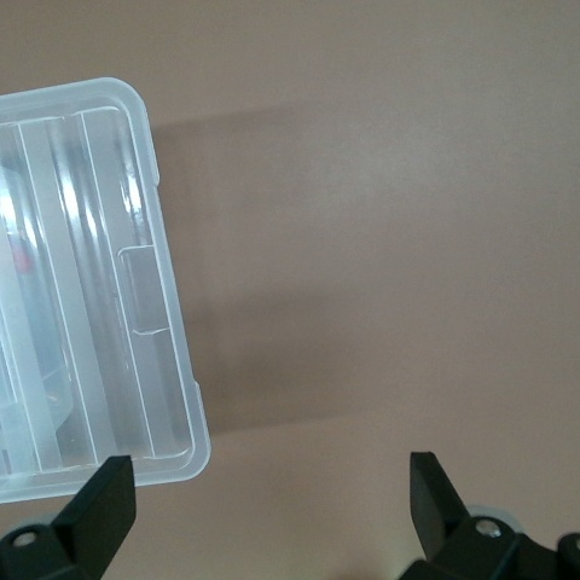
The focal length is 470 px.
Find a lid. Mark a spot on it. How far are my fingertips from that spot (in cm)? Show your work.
Where the fingertips would meet: at (273, 462), depth ≈ 16.4 cm
Lid: at (97, 303), depth ≈ 50.7 cm
Ahead = object depth − fingertip depth = 50.7 − 16.4 = 34.3 cm
Right of the fingertips ≈ -21.4 cm
Down from the fingertips ≈ -4.7 cm
Straight-line distance = √(ahead² + right² + down²) = √(34.3² + (-21.4)² + (-4.7)²) = 40.7 cm
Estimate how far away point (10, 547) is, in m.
0.100
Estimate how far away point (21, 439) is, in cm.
51.1
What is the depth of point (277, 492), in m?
0.662
